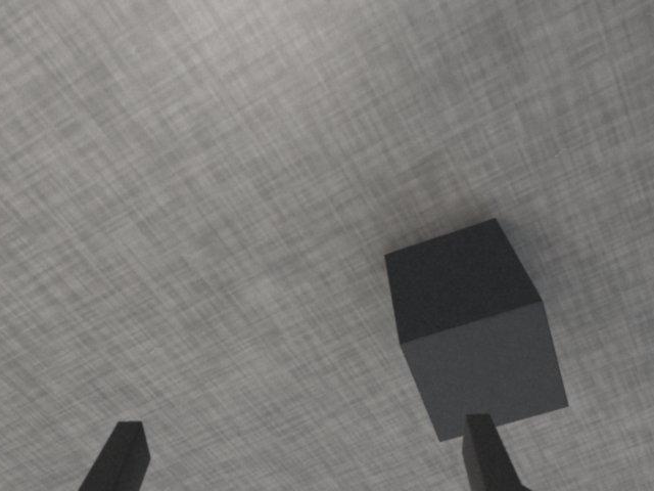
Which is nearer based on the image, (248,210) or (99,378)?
(248,210)

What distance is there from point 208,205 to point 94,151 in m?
0.064

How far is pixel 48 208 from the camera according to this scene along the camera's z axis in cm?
32.3

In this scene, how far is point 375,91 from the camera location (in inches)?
11.48

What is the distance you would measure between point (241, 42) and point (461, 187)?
136 mm

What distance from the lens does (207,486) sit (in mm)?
432

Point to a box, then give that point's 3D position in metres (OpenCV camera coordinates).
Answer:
(473,329), at (0.066, 0.038, 0.259)

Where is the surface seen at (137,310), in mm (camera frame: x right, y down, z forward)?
(-114, 39, 356)

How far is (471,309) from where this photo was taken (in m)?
0.266

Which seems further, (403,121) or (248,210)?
(248,210)

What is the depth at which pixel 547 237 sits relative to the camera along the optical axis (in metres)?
0.331

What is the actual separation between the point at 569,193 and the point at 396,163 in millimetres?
98

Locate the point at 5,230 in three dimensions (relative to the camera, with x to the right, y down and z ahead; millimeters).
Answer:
(-179, -8, 330)

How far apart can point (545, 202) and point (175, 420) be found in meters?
0.278

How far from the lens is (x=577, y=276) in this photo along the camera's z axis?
0.344m

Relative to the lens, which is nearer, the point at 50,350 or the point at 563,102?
the point at 563,102

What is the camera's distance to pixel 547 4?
0.271 m

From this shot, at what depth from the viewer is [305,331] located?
36.4 centimetres
